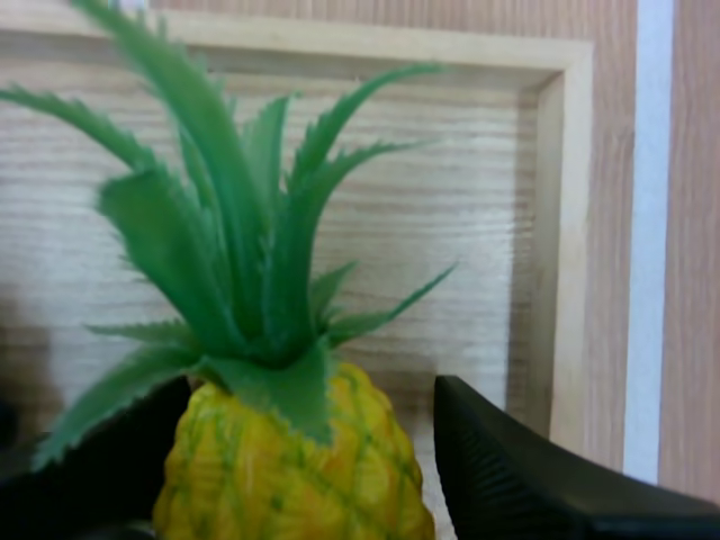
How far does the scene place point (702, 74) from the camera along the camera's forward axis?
0.459ft

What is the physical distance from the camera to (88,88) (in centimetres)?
12.0

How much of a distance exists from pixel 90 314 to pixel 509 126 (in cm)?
13.2

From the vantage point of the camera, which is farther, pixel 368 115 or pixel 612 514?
pixel 368 115

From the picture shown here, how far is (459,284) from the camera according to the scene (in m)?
0.13

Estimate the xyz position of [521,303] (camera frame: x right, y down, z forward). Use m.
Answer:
(0.047, 0.009, 0.129)

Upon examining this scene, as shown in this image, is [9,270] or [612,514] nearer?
[612,514]

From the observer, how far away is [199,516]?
0.235ft

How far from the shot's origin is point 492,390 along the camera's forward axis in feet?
0.43

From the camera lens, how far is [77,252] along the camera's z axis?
12.1 centimetres

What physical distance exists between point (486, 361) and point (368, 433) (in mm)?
60

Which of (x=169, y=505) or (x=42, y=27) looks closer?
(x=169, y=505)

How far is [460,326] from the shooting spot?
0.422 feet

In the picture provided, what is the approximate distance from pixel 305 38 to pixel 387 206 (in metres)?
0.05

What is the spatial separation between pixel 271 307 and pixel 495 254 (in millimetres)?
76

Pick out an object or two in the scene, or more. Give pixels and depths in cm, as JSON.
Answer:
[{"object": "pineapple", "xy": [287, 478], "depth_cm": 7.2}]

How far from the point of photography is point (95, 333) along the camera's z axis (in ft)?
0.40

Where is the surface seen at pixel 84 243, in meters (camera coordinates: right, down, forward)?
(-0.078, -0.009, 0.121)
